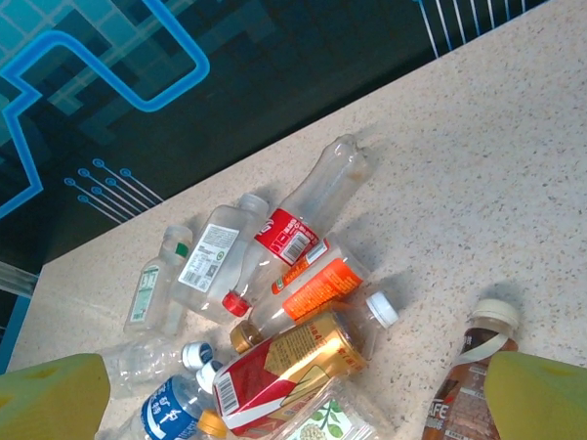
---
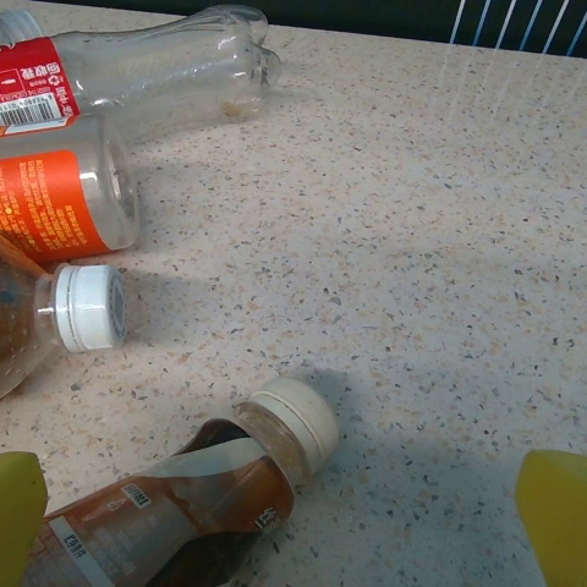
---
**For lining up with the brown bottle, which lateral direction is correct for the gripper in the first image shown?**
right

